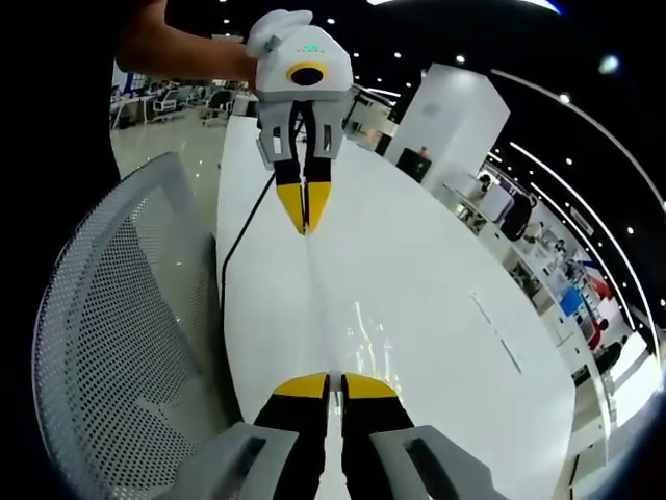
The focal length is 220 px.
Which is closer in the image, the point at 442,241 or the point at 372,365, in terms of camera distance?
the point at 372,365

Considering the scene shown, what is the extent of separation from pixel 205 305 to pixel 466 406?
0.42m

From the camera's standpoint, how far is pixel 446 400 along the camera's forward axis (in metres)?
0.25

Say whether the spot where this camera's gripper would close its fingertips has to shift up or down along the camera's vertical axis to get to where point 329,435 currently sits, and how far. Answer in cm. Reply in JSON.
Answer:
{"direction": "down", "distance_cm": 12.1}

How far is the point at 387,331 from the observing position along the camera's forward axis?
1.036 feet

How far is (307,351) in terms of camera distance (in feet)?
0.81

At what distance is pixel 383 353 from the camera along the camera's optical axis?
28.5 centimetres

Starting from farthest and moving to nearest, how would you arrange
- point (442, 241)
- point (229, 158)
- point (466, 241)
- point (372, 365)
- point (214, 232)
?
point (466, 241) → point (442, 241) → point (229, 158) → point (214, 232) → point (372, 365)

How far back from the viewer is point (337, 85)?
132 millimetres

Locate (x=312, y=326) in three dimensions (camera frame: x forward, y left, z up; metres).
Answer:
(0.276, 0.027, -0.078)

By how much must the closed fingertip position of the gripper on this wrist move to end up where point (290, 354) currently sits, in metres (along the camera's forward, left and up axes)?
(0.108, 0.061, -0.047)

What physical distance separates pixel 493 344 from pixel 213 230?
647 millimetres

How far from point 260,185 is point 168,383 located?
0.47 m

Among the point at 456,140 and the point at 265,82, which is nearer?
the point at 265,82

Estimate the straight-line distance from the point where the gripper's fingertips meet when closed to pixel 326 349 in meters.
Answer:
0.14

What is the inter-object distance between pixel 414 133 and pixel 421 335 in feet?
9.78

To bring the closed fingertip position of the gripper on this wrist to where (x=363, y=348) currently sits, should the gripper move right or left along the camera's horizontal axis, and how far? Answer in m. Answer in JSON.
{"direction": "right", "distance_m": 0.029}

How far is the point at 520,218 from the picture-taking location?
6.566 feet

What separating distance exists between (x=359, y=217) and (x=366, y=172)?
20.65 inches

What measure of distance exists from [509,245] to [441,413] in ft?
8.40

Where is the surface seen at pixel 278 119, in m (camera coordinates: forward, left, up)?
(0.148, 0.046, 0.121)

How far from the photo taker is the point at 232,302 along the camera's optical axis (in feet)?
0.83

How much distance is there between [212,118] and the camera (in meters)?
3.58

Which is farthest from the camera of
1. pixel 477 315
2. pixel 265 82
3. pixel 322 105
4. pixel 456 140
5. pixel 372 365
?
pixel 456 140

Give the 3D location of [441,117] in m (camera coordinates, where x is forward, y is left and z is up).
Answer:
(2.059, -1.362, 1.876)

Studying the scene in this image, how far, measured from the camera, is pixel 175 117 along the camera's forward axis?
11.164 ft
